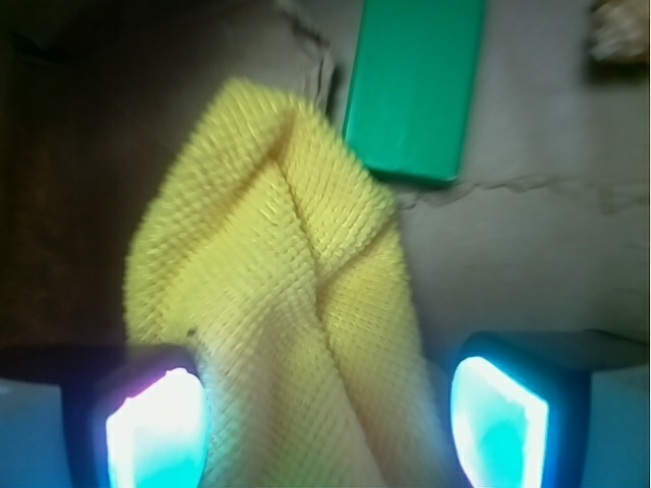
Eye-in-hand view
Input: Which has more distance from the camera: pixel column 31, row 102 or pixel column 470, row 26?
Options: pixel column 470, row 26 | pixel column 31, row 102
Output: pixel column 31, row 102
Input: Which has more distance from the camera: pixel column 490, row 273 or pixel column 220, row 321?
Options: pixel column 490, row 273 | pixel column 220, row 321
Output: pixel column 490, row 273
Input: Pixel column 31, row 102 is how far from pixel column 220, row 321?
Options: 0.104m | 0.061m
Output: 0.104m
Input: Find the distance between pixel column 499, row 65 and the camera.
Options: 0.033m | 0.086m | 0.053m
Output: 0.086m
